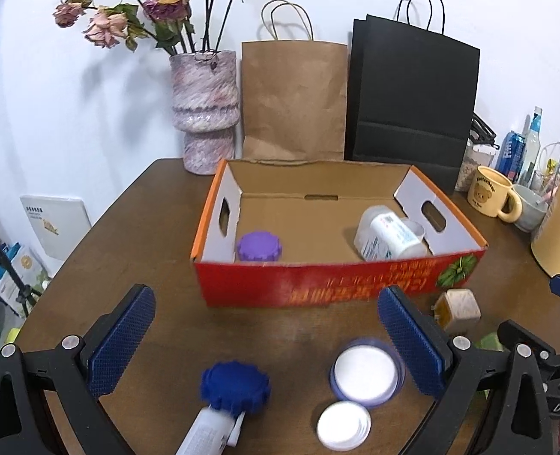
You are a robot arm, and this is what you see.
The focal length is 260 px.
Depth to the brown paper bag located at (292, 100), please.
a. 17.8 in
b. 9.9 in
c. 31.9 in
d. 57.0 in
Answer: a
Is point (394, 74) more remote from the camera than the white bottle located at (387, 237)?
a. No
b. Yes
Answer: b
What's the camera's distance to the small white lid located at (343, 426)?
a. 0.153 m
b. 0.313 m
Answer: a
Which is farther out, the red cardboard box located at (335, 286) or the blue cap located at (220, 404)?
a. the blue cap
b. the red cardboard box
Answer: b
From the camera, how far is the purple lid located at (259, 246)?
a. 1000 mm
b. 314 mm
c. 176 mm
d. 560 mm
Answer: b
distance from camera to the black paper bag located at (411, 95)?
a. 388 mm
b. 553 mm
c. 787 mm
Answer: a
